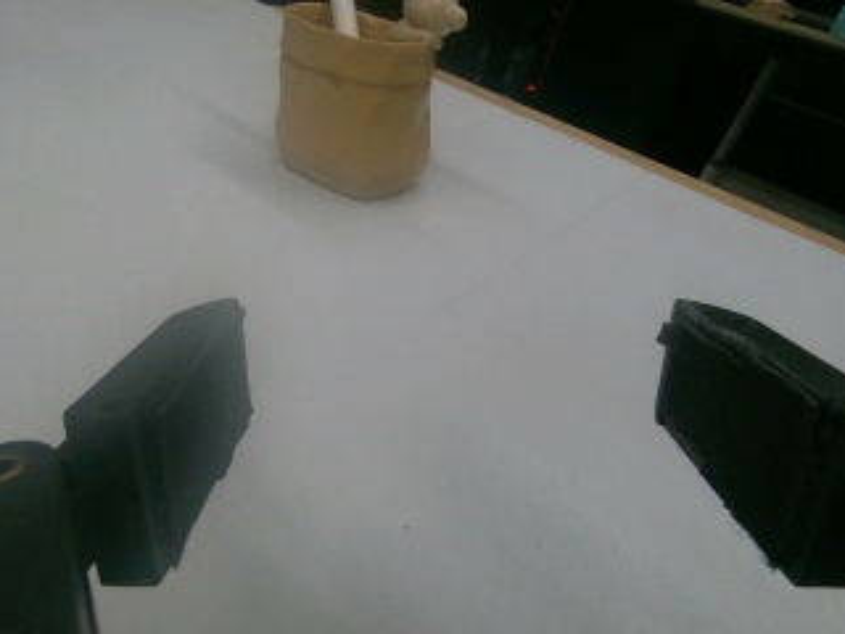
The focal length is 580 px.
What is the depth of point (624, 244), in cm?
32.6
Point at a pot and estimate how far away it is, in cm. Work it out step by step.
Location: (355, 99)
Opposite edges: (280, 97), (430, 107)
Size in pixels = √((430 - 280)² + (107 - 97)²) = 150 px
Physical size ≈ 7.6 cm
Distance from the camera = focal length · physical size / size in pixels = 580 · 7.6 / 150 = 29.4 cm
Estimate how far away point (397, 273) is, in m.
0.26
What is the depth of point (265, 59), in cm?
45.9
